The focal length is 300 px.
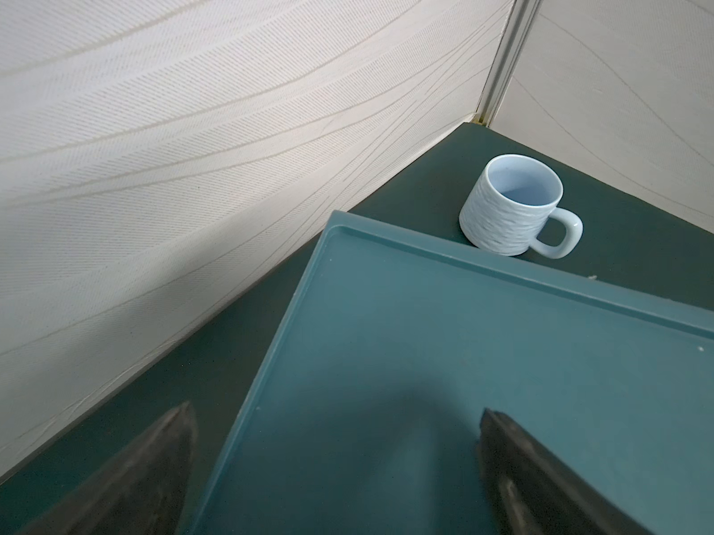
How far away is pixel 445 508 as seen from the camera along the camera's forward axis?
0.311 feet

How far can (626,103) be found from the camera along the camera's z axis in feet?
1.513

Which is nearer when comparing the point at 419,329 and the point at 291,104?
the point at 419,329

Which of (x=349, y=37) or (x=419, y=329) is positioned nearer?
(x=419, y=329)

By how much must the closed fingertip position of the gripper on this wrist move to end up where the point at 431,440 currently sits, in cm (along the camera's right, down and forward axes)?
(3.1, 0.6, 0.8)

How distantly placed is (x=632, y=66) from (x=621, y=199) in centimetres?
17.3

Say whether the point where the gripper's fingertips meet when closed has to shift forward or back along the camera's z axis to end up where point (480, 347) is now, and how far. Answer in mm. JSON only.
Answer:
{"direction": "forward", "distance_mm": 24}

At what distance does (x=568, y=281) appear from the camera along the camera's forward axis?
0.130m

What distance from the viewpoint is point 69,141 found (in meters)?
0.171

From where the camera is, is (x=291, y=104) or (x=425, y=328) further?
(x=291, y=104)

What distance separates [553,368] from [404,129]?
39.8 cm

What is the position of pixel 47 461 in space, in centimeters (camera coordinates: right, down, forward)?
(-29.1, 17.1, 26.7)

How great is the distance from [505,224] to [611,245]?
0.190 metres

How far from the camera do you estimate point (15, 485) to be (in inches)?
10.11

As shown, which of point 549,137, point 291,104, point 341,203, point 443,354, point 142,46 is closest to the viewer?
point 443,354

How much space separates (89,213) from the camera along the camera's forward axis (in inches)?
7.93

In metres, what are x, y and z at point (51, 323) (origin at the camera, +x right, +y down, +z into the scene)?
(-0.243, 0.042, 0.224)

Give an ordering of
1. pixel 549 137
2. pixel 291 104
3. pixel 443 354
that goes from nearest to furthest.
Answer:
pixel 443 354
pixel 291 104
pixel 549 137

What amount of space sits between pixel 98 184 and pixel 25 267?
0.072 meters

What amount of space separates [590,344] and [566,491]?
73 mm

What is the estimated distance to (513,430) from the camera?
0.084 m

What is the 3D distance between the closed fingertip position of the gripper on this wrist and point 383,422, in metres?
0.018

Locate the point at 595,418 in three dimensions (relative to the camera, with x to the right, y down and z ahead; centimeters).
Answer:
(8.0, 4.8, 10.8)

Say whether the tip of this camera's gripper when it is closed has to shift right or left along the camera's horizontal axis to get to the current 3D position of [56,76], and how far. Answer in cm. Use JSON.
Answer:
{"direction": "left", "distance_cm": 15.9}

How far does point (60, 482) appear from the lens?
25.9 centimetres

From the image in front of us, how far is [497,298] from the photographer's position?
130mm

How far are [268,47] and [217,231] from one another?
0.163 meters
